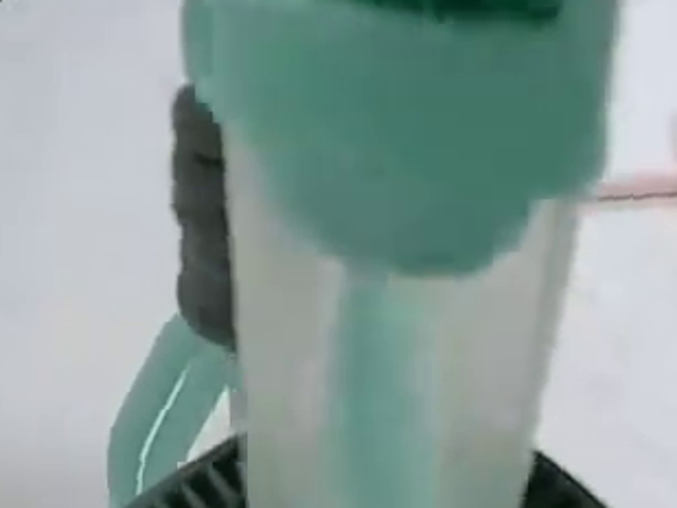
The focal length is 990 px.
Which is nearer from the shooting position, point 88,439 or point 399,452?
point 399,452

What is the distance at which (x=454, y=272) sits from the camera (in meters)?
0.077

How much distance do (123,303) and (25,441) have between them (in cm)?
5.8

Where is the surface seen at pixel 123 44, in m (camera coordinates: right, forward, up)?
(-0.095, 0.442, 0.093)

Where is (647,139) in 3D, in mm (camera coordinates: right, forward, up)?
(125, 398, 46)

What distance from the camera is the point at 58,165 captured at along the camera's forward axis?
385mm

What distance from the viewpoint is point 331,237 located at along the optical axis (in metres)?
0.077

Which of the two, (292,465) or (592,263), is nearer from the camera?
(292,465)

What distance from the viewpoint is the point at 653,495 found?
0.285m

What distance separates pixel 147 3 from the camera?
1.531ft

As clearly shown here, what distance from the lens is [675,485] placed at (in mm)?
287

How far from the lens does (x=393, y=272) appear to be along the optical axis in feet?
0.254

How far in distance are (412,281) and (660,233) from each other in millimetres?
305

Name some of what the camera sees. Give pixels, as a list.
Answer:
- pouch (397, 121)

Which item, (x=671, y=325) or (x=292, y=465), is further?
(x=671, y=325)

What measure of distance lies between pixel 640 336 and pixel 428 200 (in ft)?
0.890

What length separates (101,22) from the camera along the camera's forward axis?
0.455 metres

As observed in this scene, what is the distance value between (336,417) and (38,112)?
1.152 feet
